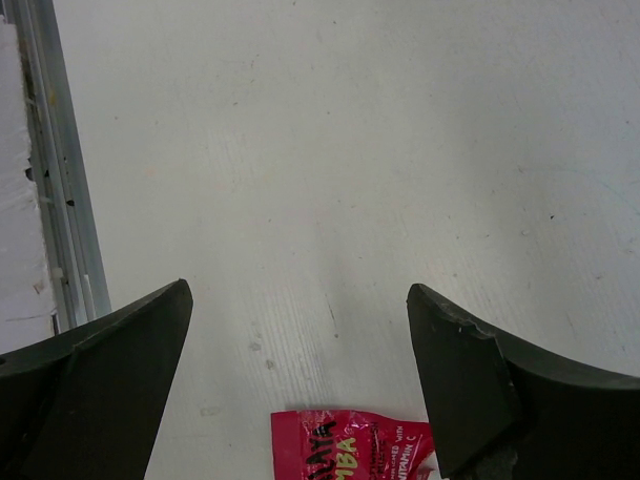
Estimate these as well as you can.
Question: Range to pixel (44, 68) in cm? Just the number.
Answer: 35.2

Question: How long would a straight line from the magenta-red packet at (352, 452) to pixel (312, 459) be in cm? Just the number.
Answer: 2.5

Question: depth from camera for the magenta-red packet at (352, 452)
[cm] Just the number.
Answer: 23.6

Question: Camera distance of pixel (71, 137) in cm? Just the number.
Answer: 33.3

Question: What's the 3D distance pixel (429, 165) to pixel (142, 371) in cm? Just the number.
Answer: 21.8

